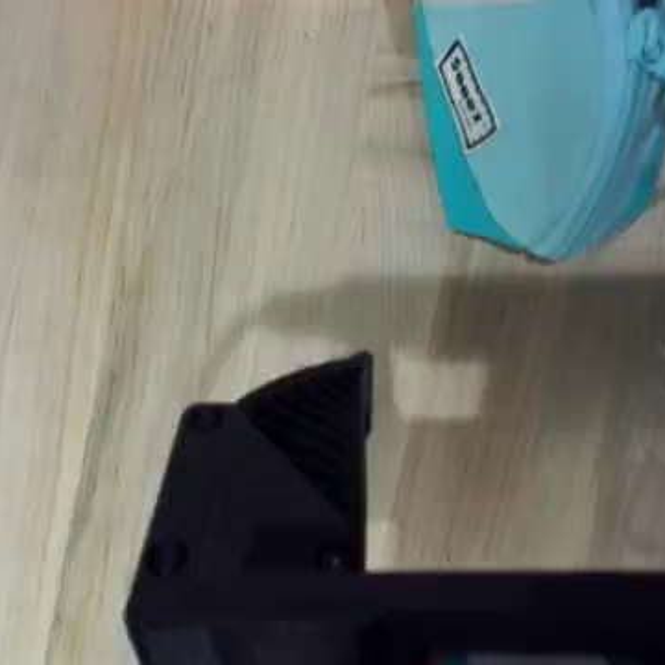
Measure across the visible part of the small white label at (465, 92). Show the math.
Actual size: about 3.4 cm
Opposite edges: (450, 47), (483, 142)
Size in the image = sqrt((483 - 450)^2 + (142 - 47)^2) = 101 px
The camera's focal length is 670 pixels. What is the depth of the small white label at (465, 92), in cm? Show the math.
Depth = focal length * actual size / size in the image = 670 * 3.4 / 101 = 22.6 cm
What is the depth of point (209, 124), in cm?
28.2
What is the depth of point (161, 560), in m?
0.123
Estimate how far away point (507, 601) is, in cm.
10.1
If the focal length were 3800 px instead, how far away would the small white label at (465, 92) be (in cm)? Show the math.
Depth = focal length * actual size / size in the image = 3800 * 3.4 / 101 = 127.9 cm
